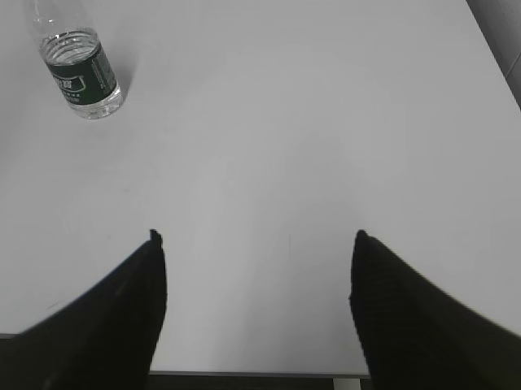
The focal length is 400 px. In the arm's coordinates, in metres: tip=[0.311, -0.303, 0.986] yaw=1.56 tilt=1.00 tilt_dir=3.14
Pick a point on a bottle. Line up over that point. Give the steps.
Bottle: at (82, 72)
Going straight down, the gripper lands at: (259, 368)
Gap right in the image ≈ -0.173 m
Gap up in the image ≈ 0.270 m
Image right, in the arm's axes = (cos(yaw), sin(yaw)) = (cos(1.56), sin(1.56)) = (0.011, 1.000)
Image up, in the arm's axes = (-sin(yaw), cos(yaw)) = (-1.000, 0.011)
Move = gap right * image right + gap up * image up = -0.173 * (0.011, 1.000) + 0.270 * (-1.000, 0.011) = (-0.272, -0.170) m
Goal = tip + move = (0.311, -0.303) + (-0.272, -0.170) = (0.039, -0.473) m
Length of the move = sqrt((-0.272)^2 + (-0.170)^2) = 0.321 m
Lined up before the move (within 0.02 m)? 0.321 >= 0.02, so no
